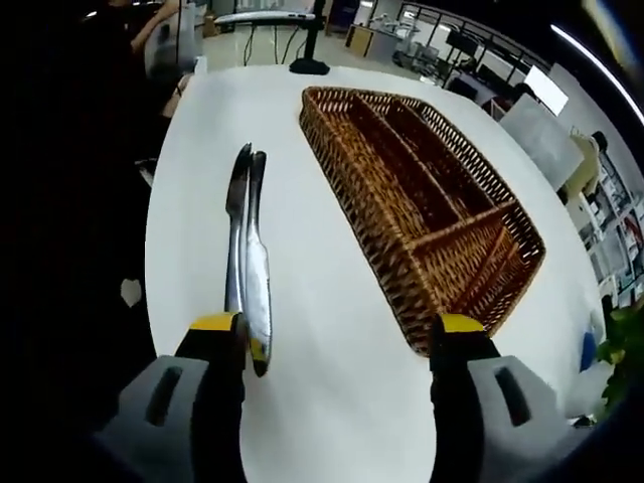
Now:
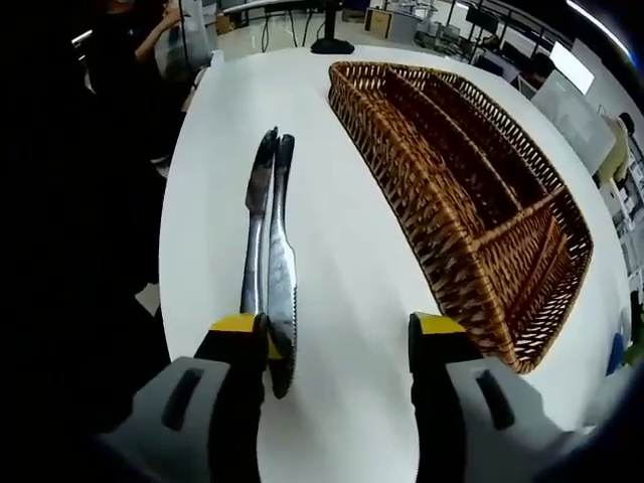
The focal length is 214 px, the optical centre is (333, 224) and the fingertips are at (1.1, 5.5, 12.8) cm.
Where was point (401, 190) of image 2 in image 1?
[355, 201]
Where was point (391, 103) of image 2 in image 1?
[356, 125]
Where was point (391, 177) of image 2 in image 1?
[347, 191]
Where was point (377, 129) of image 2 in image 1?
[337, 150]
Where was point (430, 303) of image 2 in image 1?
[378, 295]
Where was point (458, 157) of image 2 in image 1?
[409, 175]
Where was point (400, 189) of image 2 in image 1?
[354, 200]
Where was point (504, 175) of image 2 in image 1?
[451, 190]
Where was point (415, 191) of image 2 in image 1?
[364, 202]
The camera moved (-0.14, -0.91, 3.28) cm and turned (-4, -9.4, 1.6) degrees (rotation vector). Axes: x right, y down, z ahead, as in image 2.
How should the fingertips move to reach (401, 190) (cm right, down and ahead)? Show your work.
Match in image 1: (355, 201)
Lens distortion: too large to triangulate
Depth by eye: about 15.0 cm
Right of the camera: about 5.1 cm
Down from the camera: about -2.5 cm
Offset = (right, down, depth) - fingertips = (5.1, -2.5, 15.0) - (1.1, 5.5, 12.8) = (4.0, -8.0, 2.2) cm
Between the fingers? no
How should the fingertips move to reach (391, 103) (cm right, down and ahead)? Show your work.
Match in image 1: (356, 125)
Lens distortion: too large to triangulate
Depth by eye: about 24.5 cm
Right of the camera: about 7.9 cm
Down from the camera: about -16.3 cm
Offset = (right, down, depth) - fingertips = (7.9, -16.3, 24.5) - (1.1, 5.5, 12.8) = (6.8, -21.8, 11.7) cm
Between the fingers? no
